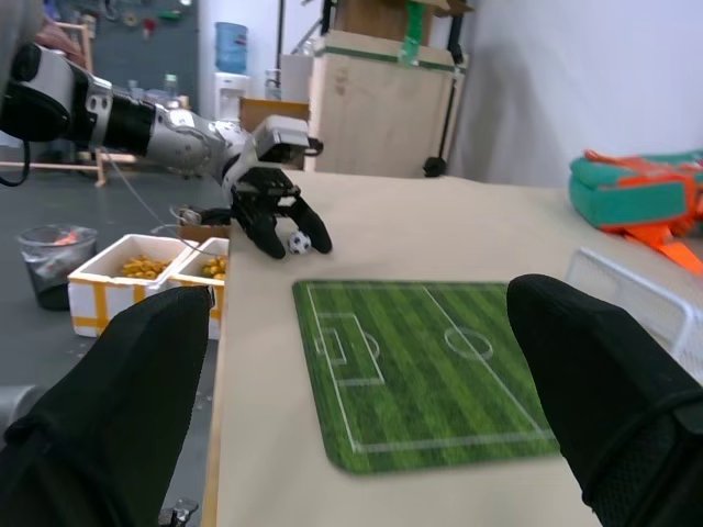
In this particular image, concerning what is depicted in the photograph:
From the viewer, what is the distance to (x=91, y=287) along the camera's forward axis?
1.426 meters

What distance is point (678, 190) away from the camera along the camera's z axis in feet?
1.913

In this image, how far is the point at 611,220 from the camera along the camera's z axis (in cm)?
62.6

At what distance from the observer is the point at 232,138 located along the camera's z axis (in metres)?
0.466

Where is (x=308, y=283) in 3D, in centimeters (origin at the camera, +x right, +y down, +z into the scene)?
(-3.2, 1.9, 36.5)

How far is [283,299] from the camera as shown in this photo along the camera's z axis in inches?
13.30

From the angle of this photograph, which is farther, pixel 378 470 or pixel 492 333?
pixel 492 333

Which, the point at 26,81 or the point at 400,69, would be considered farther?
the point at 400,69

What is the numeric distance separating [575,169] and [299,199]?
0.532 meters

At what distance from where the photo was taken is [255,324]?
29.9cm

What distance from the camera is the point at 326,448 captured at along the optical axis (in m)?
0.204

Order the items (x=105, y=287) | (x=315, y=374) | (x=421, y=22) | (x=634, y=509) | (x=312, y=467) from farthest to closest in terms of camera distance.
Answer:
1. (x=105, y=287)
2. (x=421, y=22)
3. (x=315, y=374)
4. (x=312, y=467)
5. (x=634, y=509)

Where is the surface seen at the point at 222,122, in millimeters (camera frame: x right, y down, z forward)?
(-135, -151, 472)

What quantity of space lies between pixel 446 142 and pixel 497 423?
3.998 ft

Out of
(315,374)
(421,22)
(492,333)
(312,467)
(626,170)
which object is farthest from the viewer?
(421,22)

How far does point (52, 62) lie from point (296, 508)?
1.274ft

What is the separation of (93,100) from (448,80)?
42.99 inches

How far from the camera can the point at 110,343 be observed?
0.068 meters

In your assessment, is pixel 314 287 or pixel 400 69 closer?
pixel 314 287

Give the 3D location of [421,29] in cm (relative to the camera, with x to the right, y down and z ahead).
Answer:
(20.6, -63.5, 118.4)

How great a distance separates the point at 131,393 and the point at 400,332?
10.20 inches

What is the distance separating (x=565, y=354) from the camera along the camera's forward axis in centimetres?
7.8

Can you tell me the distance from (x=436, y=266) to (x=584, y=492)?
14.47 inches
